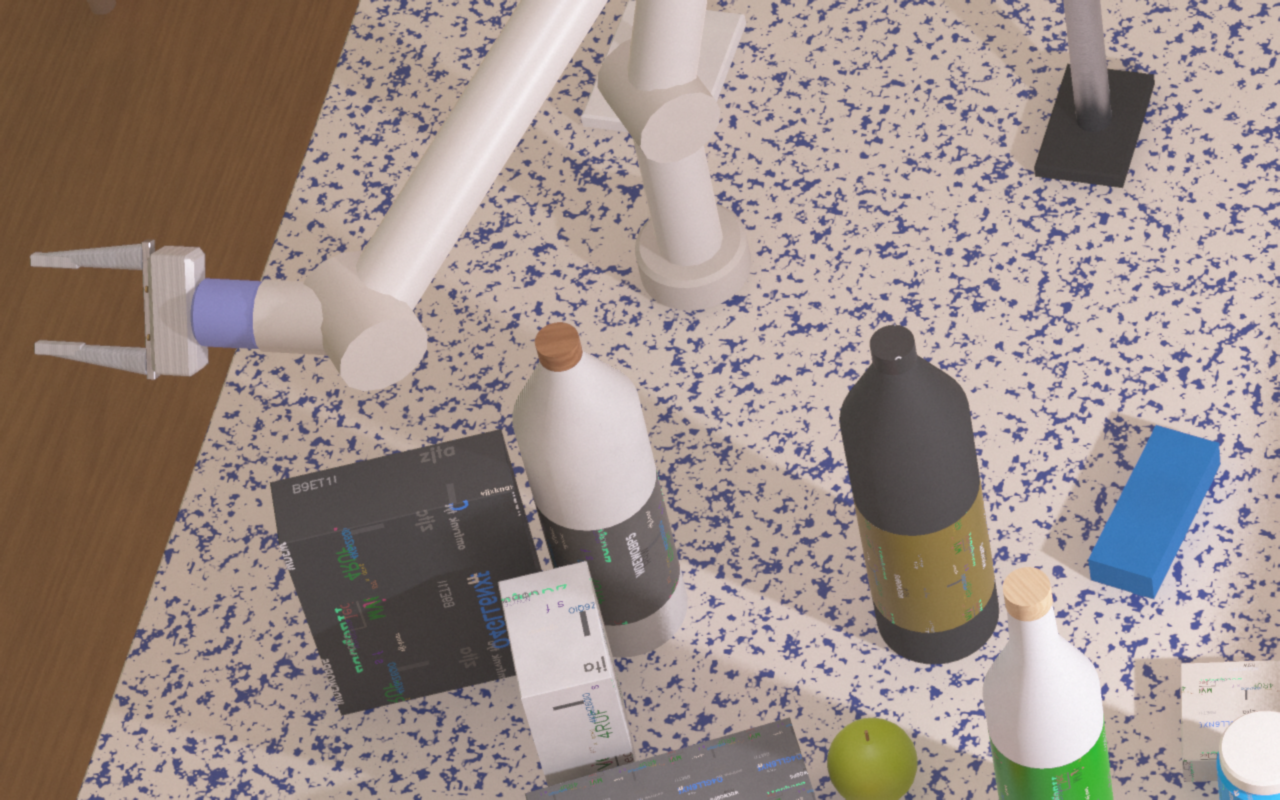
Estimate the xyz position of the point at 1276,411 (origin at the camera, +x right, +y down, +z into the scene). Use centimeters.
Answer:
(46.2, 0.8, 318.5)

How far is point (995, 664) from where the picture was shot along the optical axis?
111.51 inches

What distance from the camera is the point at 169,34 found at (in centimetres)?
464.2

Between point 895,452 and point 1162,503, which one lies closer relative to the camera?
point 895,452

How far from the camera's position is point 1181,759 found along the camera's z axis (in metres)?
3.014

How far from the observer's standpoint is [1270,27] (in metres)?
3.413

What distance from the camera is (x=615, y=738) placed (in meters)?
2.997

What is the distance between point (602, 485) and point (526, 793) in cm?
21.7

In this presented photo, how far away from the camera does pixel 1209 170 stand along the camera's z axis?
10.937 feet

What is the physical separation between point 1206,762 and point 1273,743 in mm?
92

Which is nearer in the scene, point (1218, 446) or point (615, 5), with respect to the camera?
point (1218, 446)

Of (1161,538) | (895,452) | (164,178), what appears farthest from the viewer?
(164,178)

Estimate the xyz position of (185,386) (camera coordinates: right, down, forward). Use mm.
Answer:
(-450, -13, 4340)

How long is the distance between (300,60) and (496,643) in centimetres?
159.4

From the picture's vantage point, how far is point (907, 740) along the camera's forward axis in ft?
9.858

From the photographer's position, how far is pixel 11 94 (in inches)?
182.01

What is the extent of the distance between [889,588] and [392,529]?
348mm
